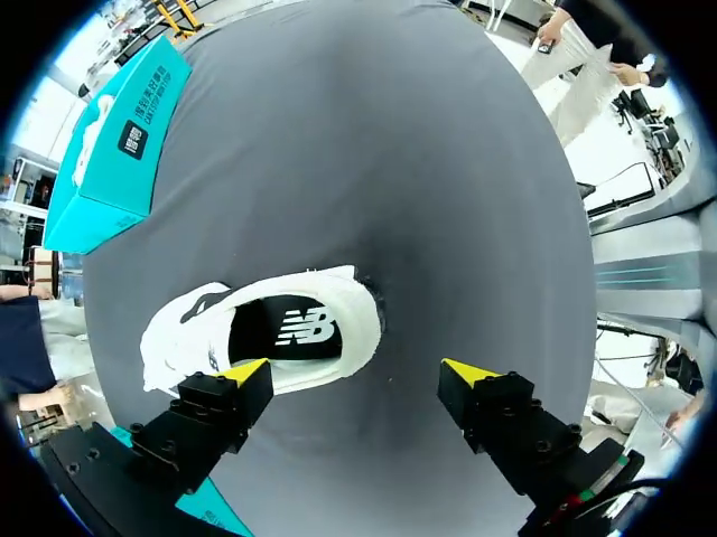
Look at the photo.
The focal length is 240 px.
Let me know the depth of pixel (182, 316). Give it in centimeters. 17.7cm
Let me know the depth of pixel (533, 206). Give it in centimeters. 22.9cm
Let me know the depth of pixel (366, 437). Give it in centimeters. 22.2cm
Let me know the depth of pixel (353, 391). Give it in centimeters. 22.6cm
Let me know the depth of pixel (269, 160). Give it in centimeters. 24.0cm
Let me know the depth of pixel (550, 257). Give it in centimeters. 22.5cm
